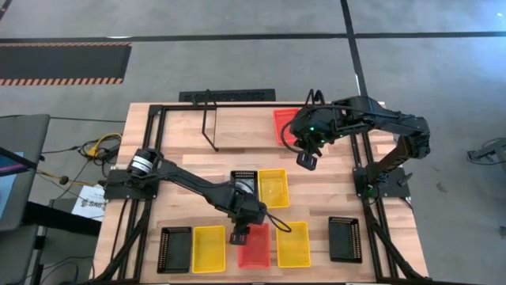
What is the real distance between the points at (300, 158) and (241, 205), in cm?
23.5
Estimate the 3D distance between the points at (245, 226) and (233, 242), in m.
0.06
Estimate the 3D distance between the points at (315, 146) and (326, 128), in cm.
11.7
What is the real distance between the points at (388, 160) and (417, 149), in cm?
16.3
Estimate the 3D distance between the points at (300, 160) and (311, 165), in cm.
3.3
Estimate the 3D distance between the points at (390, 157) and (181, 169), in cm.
63.6
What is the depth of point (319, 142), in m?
0.66
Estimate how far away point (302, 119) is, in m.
0.59
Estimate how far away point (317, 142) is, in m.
0.66
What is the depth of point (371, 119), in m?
0.53
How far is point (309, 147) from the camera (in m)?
0.68
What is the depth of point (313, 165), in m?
0.66
